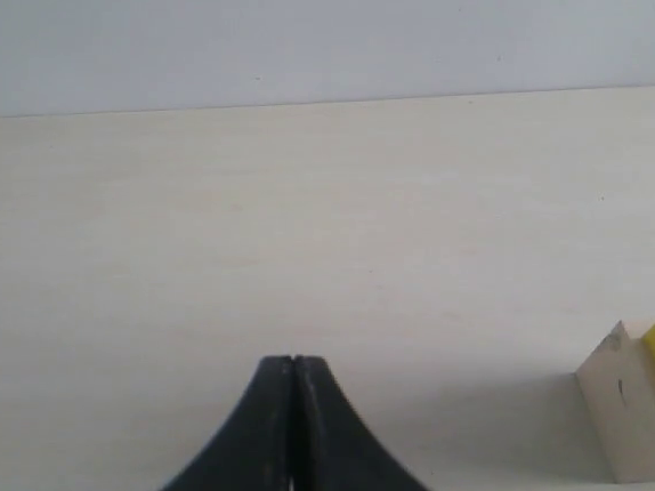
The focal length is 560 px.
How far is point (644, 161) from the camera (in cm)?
56.1
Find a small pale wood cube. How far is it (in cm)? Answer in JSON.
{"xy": [620, 373], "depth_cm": 36.8}
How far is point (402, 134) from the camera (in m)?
0.597
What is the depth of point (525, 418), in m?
0.407
